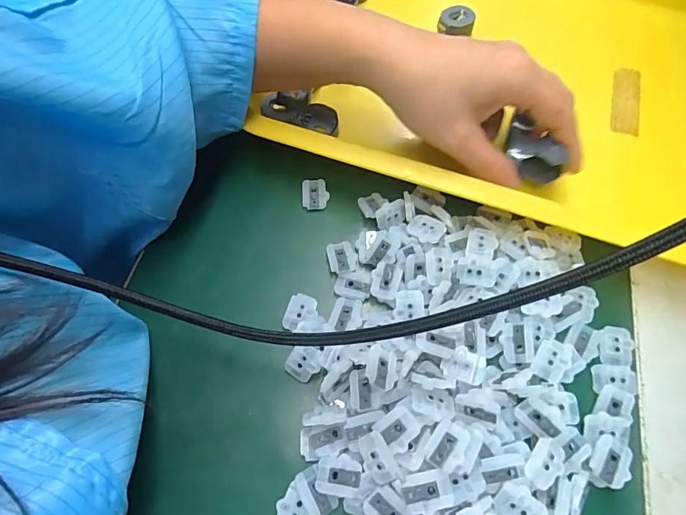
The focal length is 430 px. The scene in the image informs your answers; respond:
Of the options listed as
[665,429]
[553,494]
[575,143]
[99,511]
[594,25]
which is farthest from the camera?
[594,25]

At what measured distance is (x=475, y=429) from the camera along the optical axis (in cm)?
20.5

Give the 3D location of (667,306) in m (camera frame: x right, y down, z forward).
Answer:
(0.191, 0.029, 0.251)

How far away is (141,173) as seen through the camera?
0.739 ft

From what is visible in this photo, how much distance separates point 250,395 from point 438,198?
16.6 centimetres

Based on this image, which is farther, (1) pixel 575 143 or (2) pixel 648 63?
(2) pixel 648 63

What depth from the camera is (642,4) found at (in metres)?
0.374

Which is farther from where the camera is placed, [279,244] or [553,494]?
[279,244]

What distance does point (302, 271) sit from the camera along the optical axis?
0.269 meters

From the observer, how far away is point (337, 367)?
8.61 inches

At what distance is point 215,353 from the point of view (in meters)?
0.239

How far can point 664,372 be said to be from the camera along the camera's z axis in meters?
0.235

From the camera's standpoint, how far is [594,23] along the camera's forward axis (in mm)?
403

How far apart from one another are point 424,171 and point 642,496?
196 mm

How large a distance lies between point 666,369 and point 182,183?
0.288m

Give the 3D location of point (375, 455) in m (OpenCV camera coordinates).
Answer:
(0.015, 0.089, 0.193)

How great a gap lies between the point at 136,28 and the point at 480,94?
0.571ft

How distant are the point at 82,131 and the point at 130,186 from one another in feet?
0.135

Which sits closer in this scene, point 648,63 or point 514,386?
point 514,386

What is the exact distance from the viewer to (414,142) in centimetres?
30.7

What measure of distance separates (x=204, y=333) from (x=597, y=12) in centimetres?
44.1

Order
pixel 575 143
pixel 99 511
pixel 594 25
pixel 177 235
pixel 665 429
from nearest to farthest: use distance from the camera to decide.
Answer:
pixel 99 511, pixel 665 429, pixel 575 143, pixel 177 235, pixel 594 25

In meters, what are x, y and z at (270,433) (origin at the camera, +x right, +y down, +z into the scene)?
(-0.037, 0.091, 0.222)
